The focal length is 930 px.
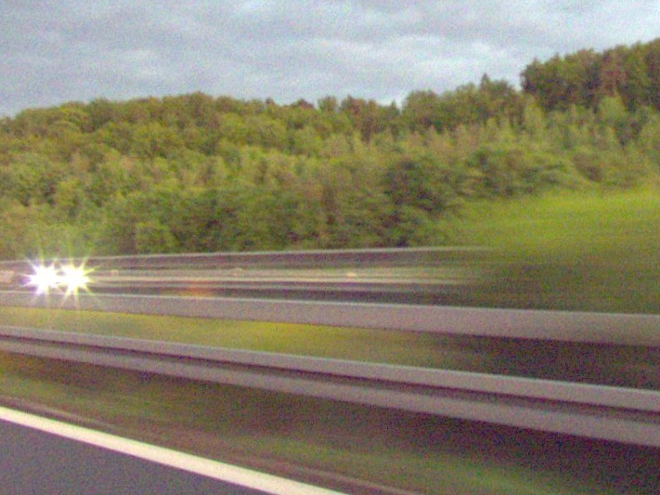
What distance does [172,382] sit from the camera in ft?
34.5

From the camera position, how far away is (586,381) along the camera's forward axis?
6.70 metres

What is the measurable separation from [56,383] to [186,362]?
3884 millimetres

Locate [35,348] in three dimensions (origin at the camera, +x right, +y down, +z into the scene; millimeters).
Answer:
(-3388, 1162, 11508)

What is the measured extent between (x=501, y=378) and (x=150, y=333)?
13.8ft

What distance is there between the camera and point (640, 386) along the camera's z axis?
6684 mm

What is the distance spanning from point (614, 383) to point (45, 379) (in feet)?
26.3

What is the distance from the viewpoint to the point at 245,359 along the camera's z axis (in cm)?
812

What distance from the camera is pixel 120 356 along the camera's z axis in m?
9.99

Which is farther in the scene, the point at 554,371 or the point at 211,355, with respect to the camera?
the point at 211,355

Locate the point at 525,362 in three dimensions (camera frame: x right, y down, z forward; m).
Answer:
(1.56, 0.89, 7.18)

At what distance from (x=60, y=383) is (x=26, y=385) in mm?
396

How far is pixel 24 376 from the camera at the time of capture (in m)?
12.6

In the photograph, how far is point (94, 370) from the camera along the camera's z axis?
36.9 ft

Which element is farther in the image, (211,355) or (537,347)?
(211,355)

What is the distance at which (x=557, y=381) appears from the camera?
23.9ft

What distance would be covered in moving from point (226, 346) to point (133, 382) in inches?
48.2

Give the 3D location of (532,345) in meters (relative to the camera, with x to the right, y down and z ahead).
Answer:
(1.46, 0.68, 6.51)

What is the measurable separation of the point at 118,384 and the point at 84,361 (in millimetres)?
585

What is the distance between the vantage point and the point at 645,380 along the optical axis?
5.57 m
